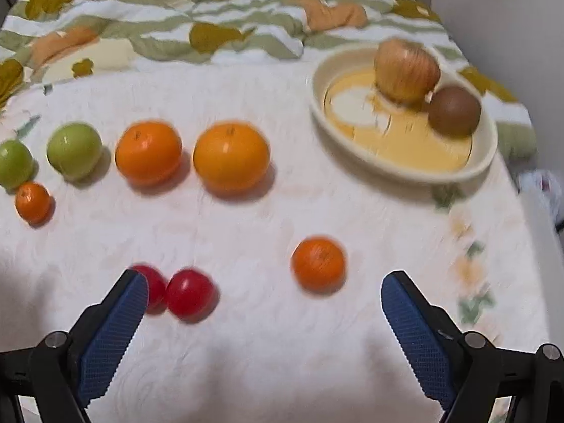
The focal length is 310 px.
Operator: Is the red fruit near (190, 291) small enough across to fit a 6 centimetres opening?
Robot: yes
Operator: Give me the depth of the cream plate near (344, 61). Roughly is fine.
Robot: ~32 centimetres
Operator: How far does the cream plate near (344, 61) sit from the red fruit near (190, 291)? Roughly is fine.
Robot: ~28 centimetres
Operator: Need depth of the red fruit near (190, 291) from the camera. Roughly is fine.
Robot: ~18 centimetres
